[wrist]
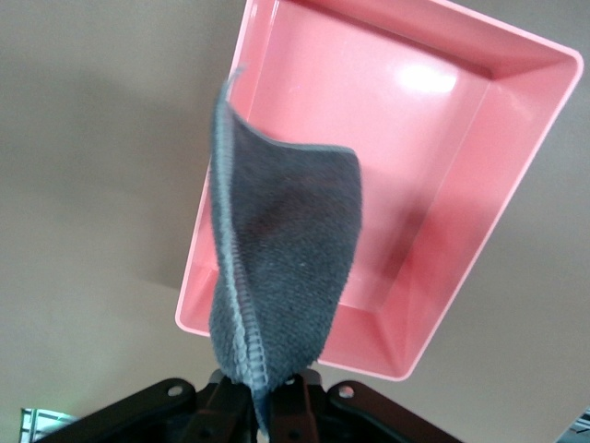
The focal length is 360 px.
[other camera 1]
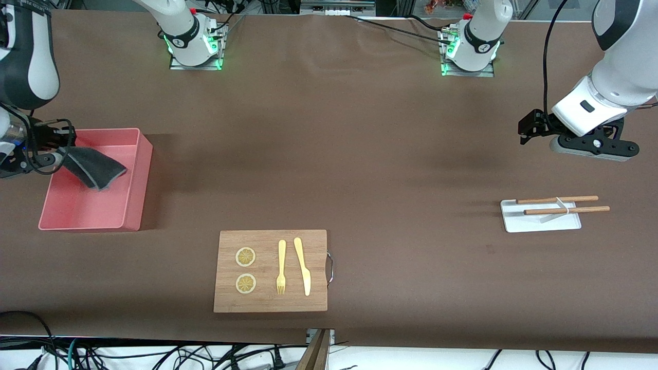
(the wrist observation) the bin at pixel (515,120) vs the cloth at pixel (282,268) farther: bin
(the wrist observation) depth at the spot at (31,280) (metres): 0.429
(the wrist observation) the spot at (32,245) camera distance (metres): 0.411
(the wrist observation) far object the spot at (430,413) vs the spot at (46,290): spot at (430,413)
